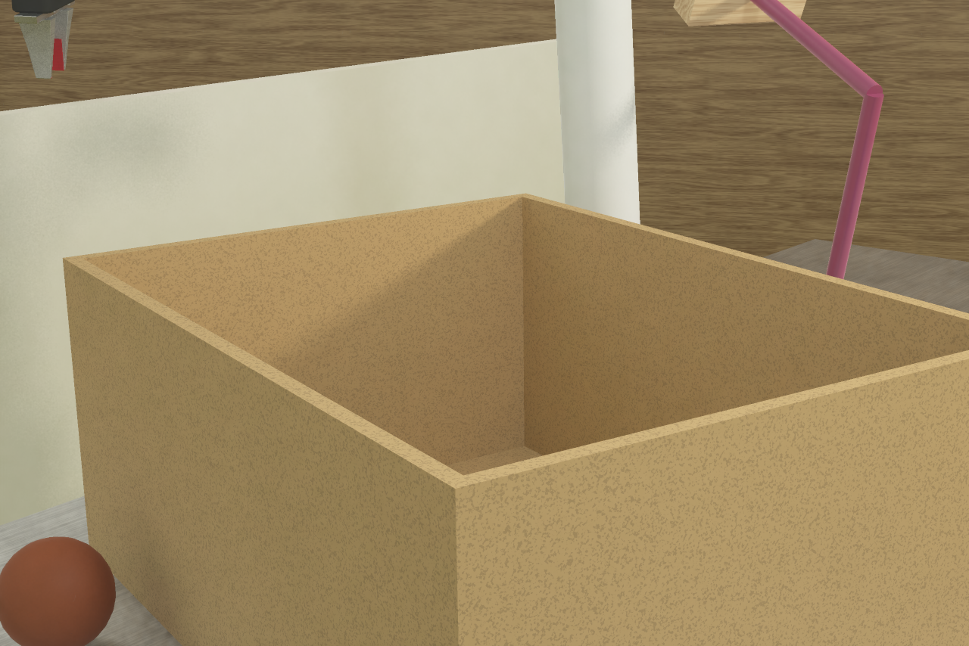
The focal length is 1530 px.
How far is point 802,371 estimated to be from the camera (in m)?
0.775

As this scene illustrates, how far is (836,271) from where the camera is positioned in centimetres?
100.1

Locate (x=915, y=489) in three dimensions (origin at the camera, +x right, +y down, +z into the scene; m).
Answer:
(0.175, 0.068, 0.624)

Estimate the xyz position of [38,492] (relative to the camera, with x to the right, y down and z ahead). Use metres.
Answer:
(-0.381, 0.145, 1.312)

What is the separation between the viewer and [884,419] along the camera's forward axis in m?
0.604

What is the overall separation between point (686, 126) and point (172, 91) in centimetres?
194.7

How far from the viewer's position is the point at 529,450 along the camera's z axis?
1003 millimetres

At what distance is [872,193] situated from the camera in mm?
3110

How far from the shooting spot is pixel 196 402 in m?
0.685

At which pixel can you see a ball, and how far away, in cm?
(56,593), 72.1 cm

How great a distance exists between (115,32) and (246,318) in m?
2.687

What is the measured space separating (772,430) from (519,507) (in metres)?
0.114

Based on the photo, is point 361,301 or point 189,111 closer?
point 361,301

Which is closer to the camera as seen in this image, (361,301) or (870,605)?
(870,605)

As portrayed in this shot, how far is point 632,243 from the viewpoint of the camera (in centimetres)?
87.7

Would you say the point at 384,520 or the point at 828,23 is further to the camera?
the point at 828,23

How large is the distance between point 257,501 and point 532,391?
1.222ft

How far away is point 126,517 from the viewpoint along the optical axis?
79.9cm
